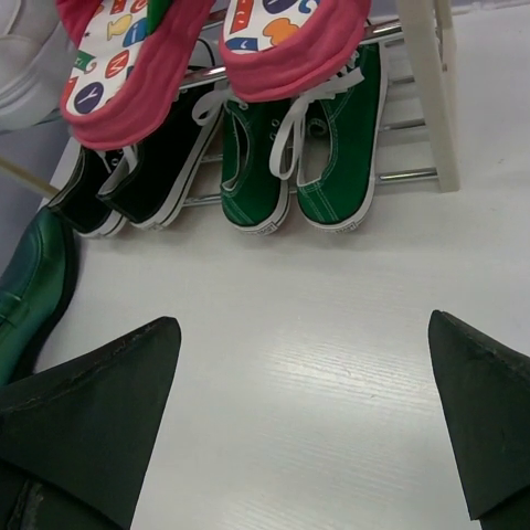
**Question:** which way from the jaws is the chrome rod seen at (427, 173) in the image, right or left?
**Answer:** right

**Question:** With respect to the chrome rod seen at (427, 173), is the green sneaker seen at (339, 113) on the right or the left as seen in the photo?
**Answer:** left

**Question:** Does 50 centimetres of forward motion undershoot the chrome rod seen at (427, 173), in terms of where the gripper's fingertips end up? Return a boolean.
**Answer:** False

